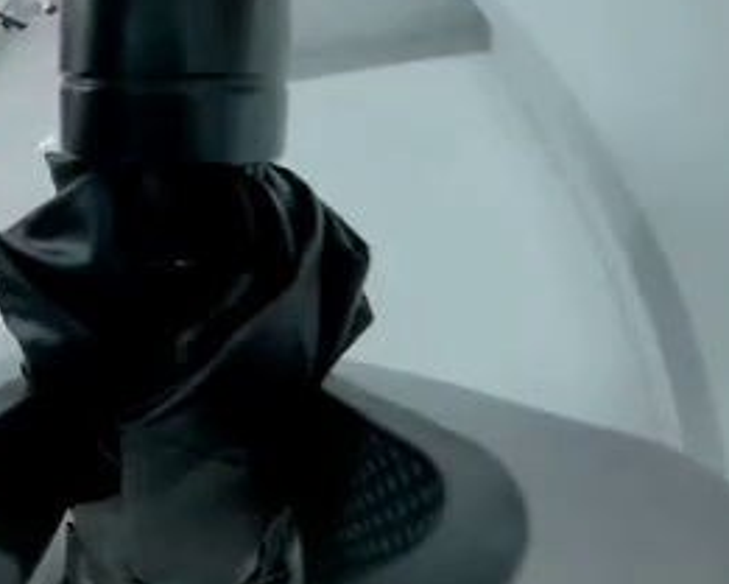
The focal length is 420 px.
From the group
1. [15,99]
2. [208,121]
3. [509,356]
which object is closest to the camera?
[208,121]

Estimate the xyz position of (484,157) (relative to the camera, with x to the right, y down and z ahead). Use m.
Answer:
(0.080, -0.080, 0.275)

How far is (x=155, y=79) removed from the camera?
65 mm

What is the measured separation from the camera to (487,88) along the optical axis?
29.6 centimetres

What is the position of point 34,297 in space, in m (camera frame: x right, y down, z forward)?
(-0.061, 0.005, 0.066)

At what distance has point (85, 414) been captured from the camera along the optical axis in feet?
0.264

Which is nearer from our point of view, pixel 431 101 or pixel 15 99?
pixel 431 101

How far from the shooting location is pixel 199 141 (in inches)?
2.87

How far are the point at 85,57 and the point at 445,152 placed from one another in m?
0.243

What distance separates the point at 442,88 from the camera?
11.60 inches

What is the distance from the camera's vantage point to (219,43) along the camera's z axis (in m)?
0.068

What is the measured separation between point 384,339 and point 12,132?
1.480 meters

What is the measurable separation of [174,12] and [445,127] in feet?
0.806

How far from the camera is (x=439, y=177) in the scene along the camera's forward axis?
0.879 ft

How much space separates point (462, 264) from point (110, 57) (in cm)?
21.5

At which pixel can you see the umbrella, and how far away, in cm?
(174, 289), 8.0 cm

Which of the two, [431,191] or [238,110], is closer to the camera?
[238,110]

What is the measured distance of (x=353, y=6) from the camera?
27.5 cm
